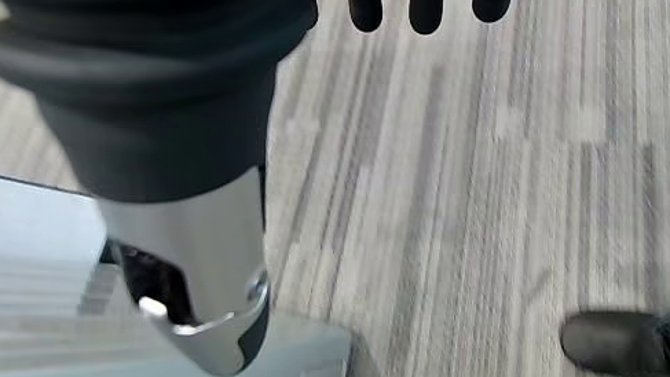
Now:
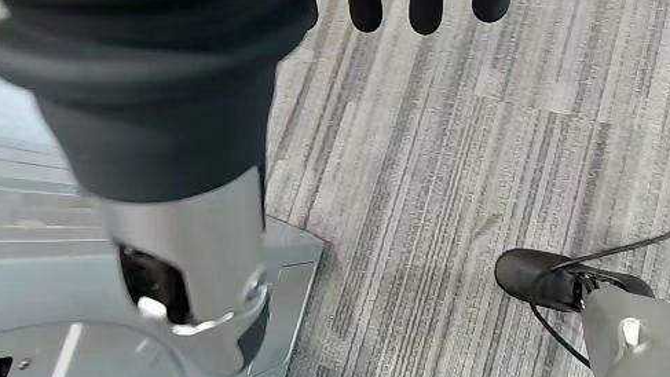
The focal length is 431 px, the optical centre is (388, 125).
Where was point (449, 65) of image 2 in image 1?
[460, 111]
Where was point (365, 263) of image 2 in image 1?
[403, 355]
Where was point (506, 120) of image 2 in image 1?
[536, 159]
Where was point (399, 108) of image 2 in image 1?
[415, 165]
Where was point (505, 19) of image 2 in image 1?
[511, 56]
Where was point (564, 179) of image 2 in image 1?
[617, 216]
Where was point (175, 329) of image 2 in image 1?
on the gripper
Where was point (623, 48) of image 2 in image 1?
[646, 63]
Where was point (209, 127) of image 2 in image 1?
on the gripper
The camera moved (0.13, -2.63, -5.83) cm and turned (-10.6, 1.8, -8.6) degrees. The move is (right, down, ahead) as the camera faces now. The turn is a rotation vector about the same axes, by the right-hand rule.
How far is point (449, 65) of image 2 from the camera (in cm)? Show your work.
Same point in image 1: (460, 111)
Lens distortion: small
Without the rotation = (460, 111) rotated by (10.6, -1.8, 8.6) degrees = (455, 41)
Shift in y = 41 - 65 = -24 px
Pixels from centre = 41 - 125 = -84 px
Depth = (focal length · move down - pixels from centre · move ahead) / shift = (431 · (-2.63) - (-84) · (-5.83)) / (-24) = (-1133.53 - 489.72) / (-24) = -1623.25 / (-24) = 67.6 cm
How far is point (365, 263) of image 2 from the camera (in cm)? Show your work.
Same point in image 1: (403, 355)
Lens distortion: small
Without the rotation = (403, 355) rotated by (10.6, -1.8, 8.6) degrees = (363, 260)
Shift in y = 260 - 263 = -3 px, too small to triangulate
Estimated depth ≈ 63.9 cm
